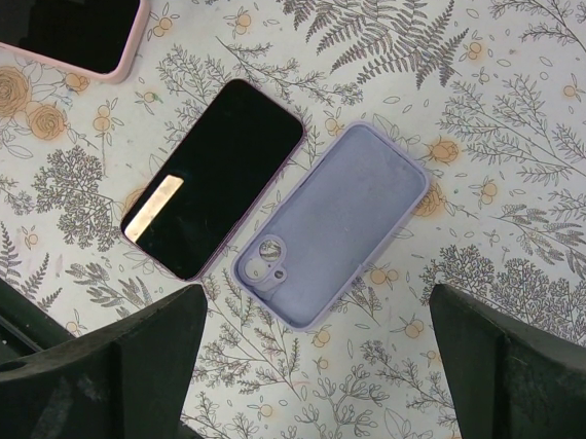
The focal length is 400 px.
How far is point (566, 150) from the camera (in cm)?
30.2
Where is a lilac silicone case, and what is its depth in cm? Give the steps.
Position in the image: (341, 213)
Endpoints: (263, 306), (397, 148)
Apparent size = sqrt((397 - 263)^2 + (306 - 148)^2) = 207 px
Actual size ≈ 15.3 cm
Depth = focal length * actual size / apparent size = 400 * 15.3 / 207 = 29.6 cm
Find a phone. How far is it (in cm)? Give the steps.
Position in the image: (220, 168)
Endpoints: (153, 257), (272, 102)
Apparent size = sqrt((272 - 153)^2 + (257 - 102)^2) = 195 px
Actual size ≈ 14.3 cm
Depth = focal length * actual size / apparent size = 400 * 14.3 / 195 = 29.3 cm
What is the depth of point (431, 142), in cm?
30.3
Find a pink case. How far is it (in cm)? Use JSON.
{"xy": [120, 72], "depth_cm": 30.1}
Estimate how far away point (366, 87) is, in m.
0.305
